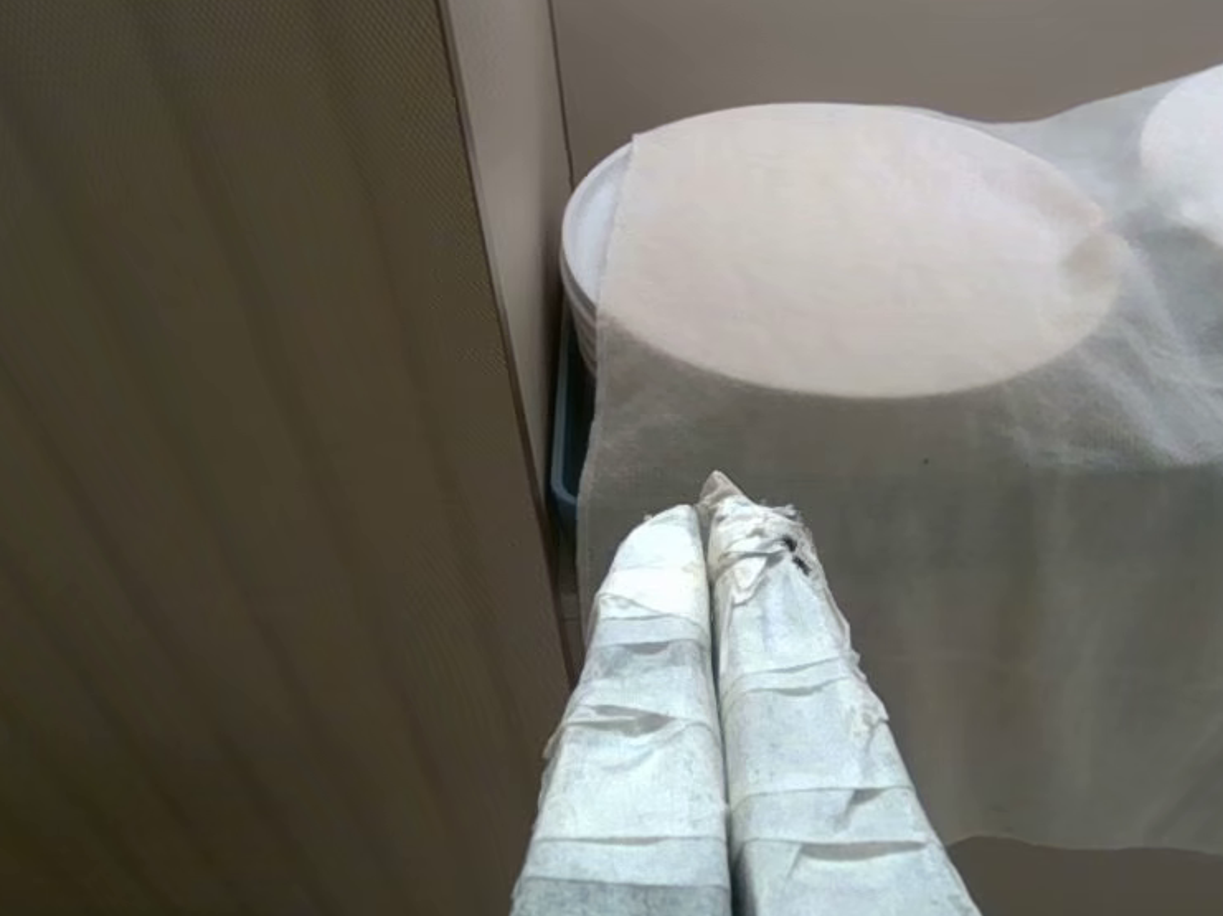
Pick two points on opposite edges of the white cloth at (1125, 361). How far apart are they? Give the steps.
Actual span ≈ 38.4 cm
Edge pixels: (1125, 96), (1125, 845)
Apparent span = 845 - 96 = 749 px
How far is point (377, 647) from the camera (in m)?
0.45
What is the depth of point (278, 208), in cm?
31.0
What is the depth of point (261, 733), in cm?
49.0
